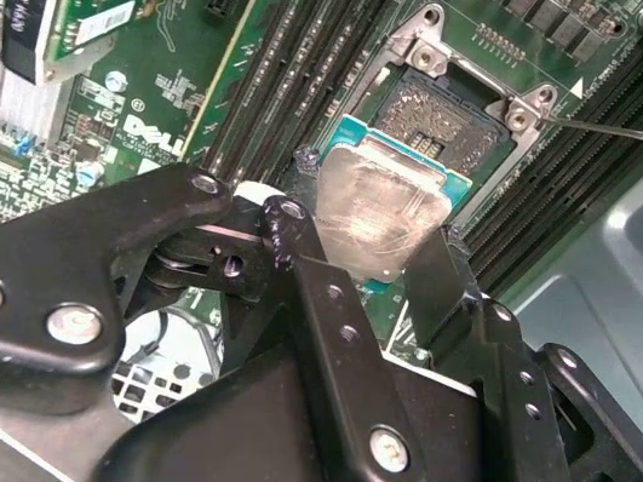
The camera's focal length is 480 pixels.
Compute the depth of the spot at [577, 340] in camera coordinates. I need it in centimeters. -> roughly 20.2 cm
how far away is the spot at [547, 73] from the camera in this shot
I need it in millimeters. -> roughly 182 mm
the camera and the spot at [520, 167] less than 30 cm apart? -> yes
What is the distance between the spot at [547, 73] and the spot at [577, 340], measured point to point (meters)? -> roughly 0.112 m
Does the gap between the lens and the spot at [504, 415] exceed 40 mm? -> yes
